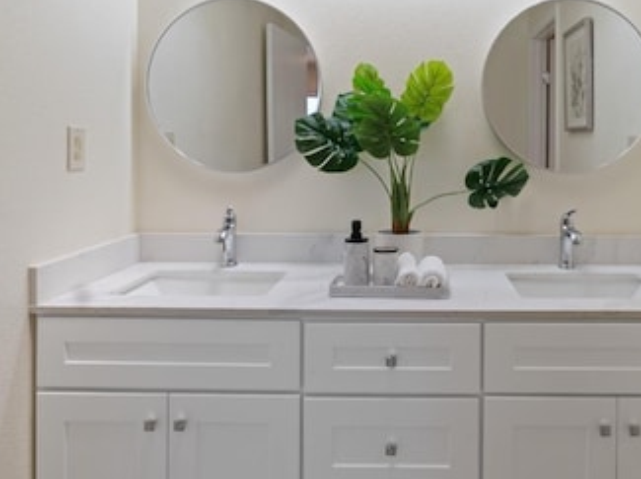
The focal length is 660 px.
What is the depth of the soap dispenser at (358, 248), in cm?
185.4
